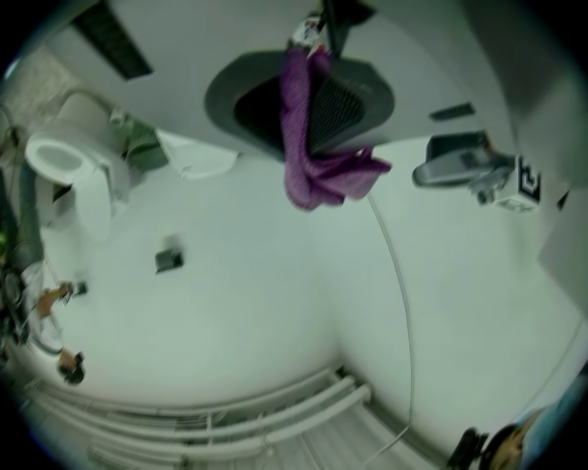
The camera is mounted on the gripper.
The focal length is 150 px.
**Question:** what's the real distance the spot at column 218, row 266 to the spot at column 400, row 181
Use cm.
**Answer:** 118.6 cm

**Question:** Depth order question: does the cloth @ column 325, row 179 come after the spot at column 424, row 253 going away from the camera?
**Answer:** no

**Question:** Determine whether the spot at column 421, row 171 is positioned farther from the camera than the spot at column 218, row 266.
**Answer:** no

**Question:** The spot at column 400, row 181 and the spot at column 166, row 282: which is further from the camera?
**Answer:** the spot at column 166, row 282

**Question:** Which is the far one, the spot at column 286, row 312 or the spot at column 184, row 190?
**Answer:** the spot at column 286, row 312

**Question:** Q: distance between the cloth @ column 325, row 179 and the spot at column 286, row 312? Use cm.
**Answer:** 125.9 cm

